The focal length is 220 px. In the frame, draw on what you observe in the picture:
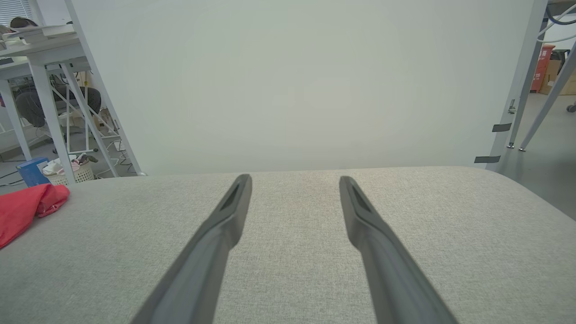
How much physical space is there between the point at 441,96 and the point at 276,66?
1.423ft

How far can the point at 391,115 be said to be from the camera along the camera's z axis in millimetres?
599

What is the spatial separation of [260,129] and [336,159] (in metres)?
0.254

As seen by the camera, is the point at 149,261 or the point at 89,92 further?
the point at 89,92

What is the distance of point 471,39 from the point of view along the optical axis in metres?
0.488

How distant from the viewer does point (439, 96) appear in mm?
556

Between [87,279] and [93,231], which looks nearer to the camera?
[87,279]

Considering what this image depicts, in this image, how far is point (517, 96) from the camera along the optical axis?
521 millimetres

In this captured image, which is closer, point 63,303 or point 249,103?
point 63,303

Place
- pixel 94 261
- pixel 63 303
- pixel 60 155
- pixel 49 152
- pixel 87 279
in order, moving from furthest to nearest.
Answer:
pixel 49 152 > pixel 60 155 > pixel 94 261 > pixel 87 279 > pixel 63 303

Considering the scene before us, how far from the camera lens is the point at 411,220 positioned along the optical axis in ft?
1.006

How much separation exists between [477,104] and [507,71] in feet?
0.301

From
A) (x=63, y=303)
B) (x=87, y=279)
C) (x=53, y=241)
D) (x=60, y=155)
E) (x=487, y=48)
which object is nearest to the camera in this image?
(x=63, y=303)

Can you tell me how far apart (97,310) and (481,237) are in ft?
1.514

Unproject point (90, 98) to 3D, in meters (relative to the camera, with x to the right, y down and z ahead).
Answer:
(-1.984, -0.637, 2.175)

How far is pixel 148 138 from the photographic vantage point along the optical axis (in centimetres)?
78.3

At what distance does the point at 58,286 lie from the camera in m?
0.264

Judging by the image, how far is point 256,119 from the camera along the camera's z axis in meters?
0.673

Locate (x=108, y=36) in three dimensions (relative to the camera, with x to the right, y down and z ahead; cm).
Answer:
(-53.0, -37.3, 63.6)

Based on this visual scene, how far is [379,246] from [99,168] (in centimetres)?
209.3

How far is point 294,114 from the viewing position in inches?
25.45

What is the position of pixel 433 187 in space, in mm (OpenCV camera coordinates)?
(256, 46, 382)

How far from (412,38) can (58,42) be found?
1.195m
